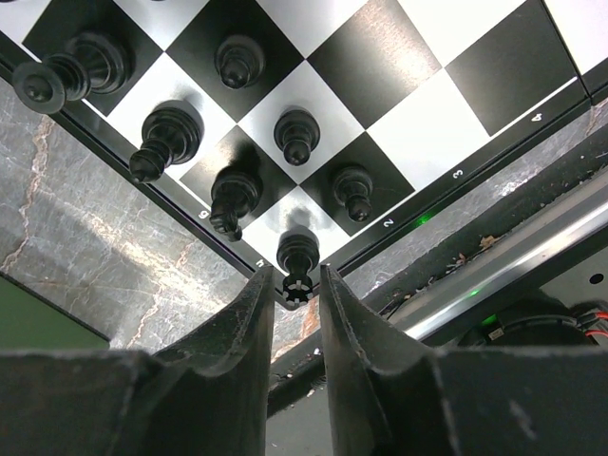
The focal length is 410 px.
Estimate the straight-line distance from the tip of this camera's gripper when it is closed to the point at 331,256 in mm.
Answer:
27

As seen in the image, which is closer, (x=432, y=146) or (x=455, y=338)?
(x=432, y=146)

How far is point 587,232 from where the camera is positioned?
186mm

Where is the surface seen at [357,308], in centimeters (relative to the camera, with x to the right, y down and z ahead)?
(1.3, 2.0, 10.3)

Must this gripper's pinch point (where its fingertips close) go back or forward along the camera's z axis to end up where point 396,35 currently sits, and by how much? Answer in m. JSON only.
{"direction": "back", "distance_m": 0.023}

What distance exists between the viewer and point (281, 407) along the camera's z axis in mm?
254

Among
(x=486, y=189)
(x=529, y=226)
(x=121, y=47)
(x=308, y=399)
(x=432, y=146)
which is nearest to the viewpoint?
(x=121, y=47)

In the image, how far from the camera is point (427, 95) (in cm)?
13.7

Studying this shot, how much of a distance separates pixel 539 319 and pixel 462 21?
138mm

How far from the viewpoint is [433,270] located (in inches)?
8.59

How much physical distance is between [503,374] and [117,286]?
19.9cm

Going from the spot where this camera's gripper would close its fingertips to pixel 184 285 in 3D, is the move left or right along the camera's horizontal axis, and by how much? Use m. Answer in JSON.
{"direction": "left", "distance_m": 0.056}

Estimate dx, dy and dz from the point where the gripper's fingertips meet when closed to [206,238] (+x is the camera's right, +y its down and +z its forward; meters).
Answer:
(-0.037, -0.013, 0.016)

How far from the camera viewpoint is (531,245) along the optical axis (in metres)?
0.193

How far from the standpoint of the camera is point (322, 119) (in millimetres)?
140

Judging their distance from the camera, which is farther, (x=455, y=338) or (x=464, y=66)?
(x=455, y=338)

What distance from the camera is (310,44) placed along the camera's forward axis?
0.128 m

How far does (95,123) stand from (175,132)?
0.032m

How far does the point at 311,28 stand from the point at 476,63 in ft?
0.179

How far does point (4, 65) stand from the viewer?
12.9cm

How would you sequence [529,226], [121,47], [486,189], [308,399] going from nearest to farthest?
[121,47] → [486,189] → [529,226] → [308,399]

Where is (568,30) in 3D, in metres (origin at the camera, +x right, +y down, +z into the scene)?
(0.083, -0.062, 0.127)

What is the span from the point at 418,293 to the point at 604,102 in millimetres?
121

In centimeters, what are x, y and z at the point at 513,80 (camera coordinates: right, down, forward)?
(6.9, -4.9, 13.5)

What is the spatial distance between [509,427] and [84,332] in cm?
22.3

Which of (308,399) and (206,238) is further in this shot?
(308,399)

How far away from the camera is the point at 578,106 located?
139 millimetres
